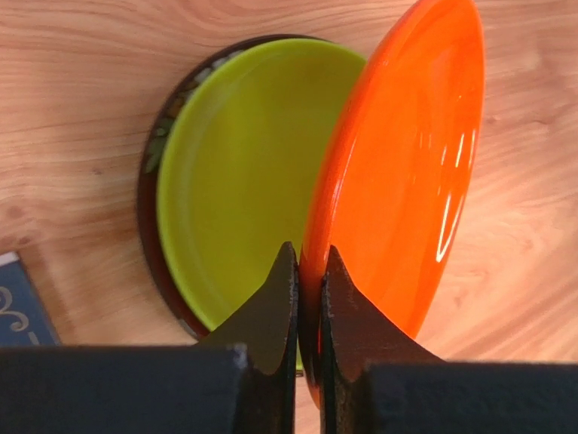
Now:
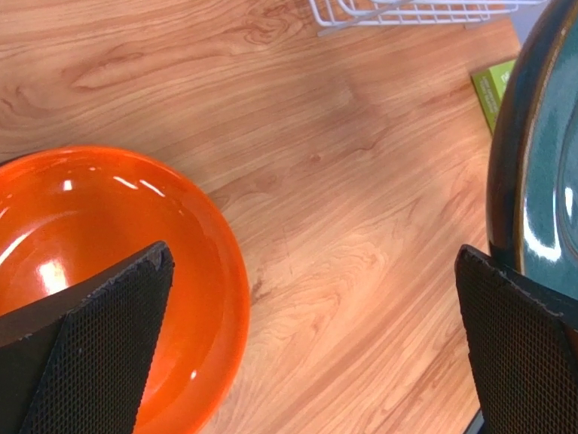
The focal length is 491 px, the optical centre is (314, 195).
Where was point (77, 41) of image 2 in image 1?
out of view
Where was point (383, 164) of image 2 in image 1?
[559, 143]
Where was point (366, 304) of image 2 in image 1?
[513, 291]
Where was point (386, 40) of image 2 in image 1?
out of view
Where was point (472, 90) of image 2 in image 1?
out of view
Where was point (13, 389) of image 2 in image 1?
on the gripper
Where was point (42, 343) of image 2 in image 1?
on the gripper
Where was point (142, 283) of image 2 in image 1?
on the gripper
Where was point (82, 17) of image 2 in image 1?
out of view
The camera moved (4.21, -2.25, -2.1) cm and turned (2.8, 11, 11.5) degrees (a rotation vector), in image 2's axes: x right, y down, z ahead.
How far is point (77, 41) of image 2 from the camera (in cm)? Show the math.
Match in image 1: out of view, so can't triangulate
Depth by eye ≈ 26.8 cm
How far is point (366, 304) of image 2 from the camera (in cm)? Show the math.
Match in image 1: (513, 291)
Lens distortion: small
Corrected for the turn = (513, 291) rotated by (-2.8, -11, -11.5) degrees = (428, 279)
Parallax in x = 428 − 366 = 62 px
Pixels from centre = 428 − 314 = 114 px
Depth = (focal length × move right − pixels from centre × move ahead) / parallax = (491 × 4.21 − 114 × (-2.1)) / 62 = (2067.11 − (-239.4)) / 62 = 2306.51 / 62 = 37.2 cm
